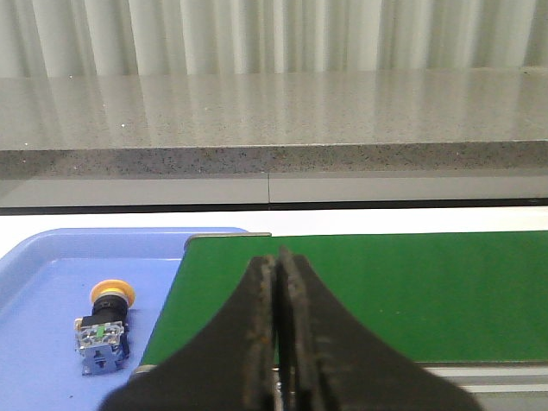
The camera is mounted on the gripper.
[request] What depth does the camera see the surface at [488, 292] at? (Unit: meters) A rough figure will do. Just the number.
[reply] 0.31
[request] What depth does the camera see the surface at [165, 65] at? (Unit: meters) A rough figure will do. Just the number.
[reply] 1.04
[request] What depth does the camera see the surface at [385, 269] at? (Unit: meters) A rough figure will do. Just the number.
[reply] 0.34
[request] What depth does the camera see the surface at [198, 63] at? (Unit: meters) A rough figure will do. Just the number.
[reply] 1.03
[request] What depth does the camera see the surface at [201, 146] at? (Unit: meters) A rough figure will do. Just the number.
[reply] 0.56
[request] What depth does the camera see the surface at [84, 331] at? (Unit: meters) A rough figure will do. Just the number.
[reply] 0.34
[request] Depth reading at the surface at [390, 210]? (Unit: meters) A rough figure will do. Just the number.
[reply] 0.58
